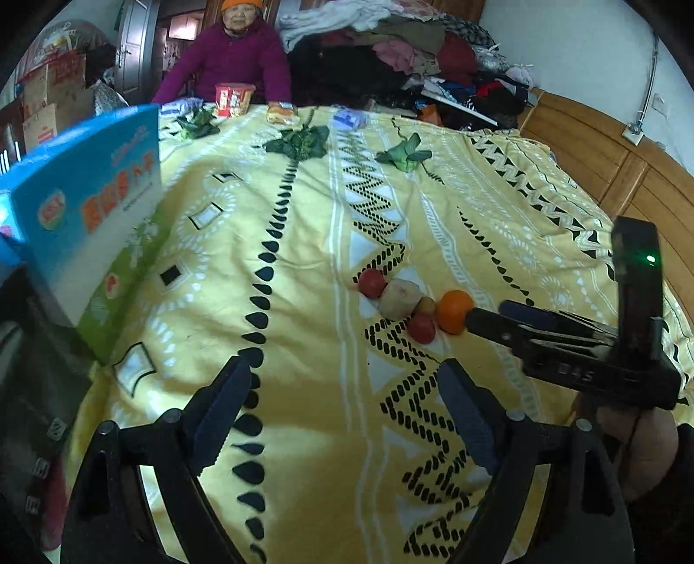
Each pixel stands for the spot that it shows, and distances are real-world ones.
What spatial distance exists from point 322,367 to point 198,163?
37.4 cm

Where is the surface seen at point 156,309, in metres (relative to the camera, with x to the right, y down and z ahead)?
(-0.151, 0.016, 0.172)

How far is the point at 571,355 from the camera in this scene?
9.5cm

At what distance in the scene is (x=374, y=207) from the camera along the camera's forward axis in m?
0.38

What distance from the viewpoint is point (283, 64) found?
2.702 feet

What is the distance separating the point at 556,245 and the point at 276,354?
1.818ft

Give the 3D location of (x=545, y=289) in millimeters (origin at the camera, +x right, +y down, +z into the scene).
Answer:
(295, 0, 317)

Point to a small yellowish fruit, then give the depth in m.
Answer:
(426, 305), 0.245 m

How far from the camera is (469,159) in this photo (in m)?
0.74

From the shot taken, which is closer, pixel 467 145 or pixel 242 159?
pixel 242 159

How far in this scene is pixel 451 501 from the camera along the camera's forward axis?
125 millimetres

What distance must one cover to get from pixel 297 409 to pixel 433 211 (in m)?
0.36

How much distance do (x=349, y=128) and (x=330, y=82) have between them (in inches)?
22.44

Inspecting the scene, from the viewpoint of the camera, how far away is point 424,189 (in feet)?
1.52

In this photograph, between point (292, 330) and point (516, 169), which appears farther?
point (516, 169)

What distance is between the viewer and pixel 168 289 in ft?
0.63

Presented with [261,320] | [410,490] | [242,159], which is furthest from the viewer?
[242,159]

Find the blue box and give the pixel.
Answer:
[93,208]

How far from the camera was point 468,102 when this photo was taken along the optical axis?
1.02 metres
